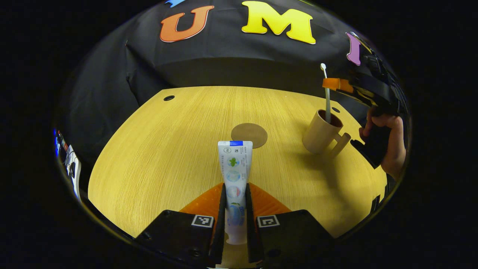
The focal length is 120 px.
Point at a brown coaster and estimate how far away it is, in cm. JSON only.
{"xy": [248, 132], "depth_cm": 29.0}
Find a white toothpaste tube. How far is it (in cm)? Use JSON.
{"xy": [234, 150], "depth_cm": 12.6}
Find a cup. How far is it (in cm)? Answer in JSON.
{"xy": [322, 131], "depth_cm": 20.6}
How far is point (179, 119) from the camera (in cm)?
32.0
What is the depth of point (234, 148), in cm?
12.7
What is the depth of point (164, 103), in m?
0.392
